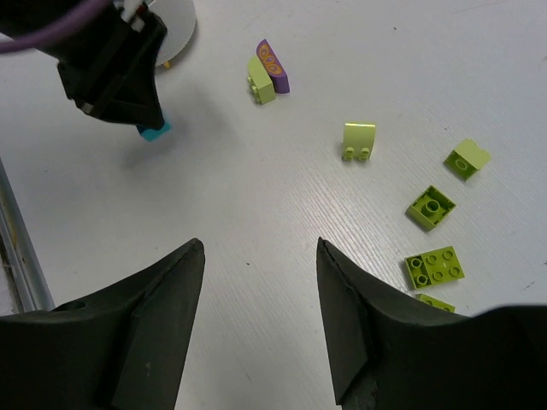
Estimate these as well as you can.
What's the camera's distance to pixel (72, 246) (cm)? Estimated at 40.2 cm.
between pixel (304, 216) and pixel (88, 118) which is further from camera My answer is pixel (88, 118).
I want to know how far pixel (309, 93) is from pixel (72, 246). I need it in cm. 34.6 cm
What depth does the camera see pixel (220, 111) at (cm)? 42.7 cm, roughly.
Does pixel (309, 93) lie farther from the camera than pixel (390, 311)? yes
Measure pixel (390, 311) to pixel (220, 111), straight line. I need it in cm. It comes to 39.4 cm.
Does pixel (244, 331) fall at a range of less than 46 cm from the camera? yes
